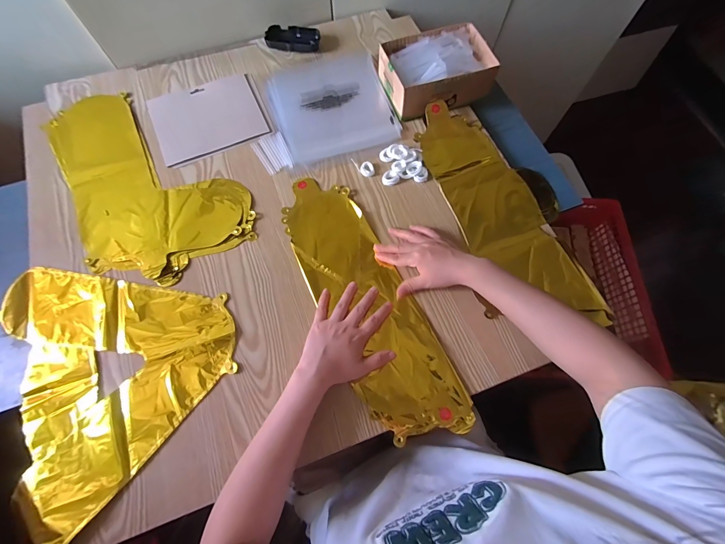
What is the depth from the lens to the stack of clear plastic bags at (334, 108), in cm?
63.0
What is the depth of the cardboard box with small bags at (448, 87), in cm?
60.5
